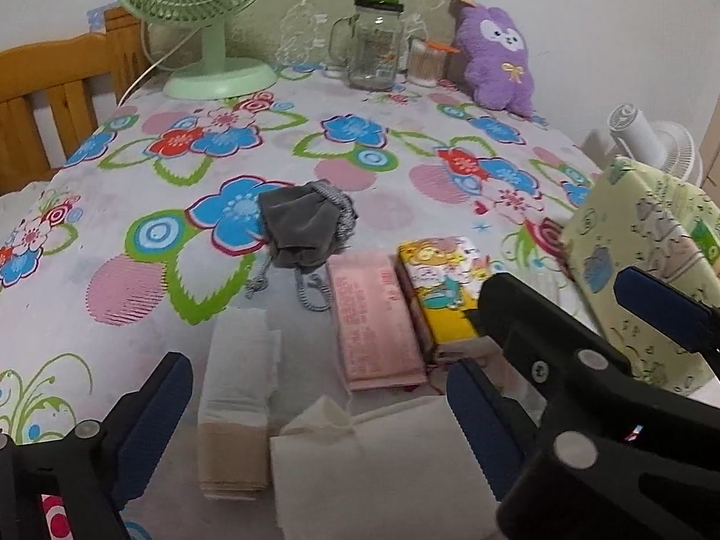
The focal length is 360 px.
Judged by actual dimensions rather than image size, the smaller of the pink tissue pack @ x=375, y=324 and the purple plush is the pink tissue pack.
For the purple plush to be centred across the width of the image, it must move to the left.
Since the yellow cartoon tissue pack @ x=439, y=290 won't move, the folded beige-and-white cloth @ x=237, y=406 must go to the right in the image to meet it.
